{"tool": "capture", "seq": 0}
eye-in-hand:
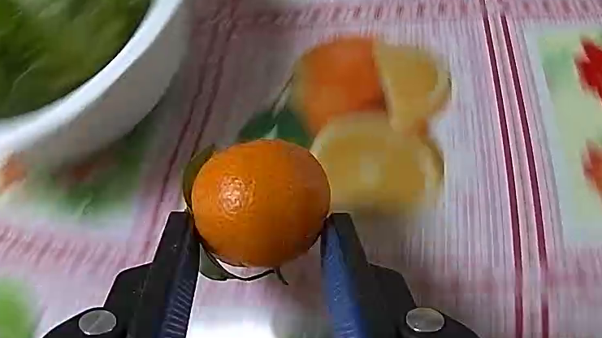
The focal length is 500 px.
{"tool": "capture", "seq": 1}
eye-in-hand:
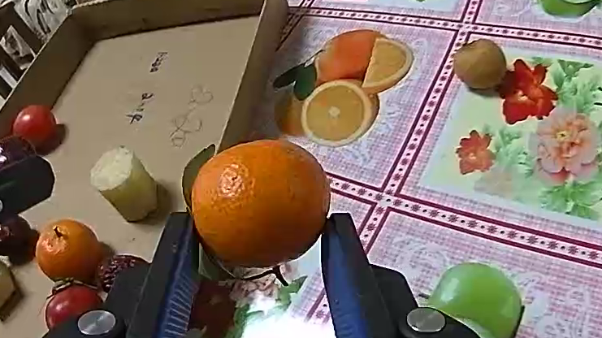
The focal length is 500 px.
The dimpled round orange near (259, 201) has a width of 3.4cm.
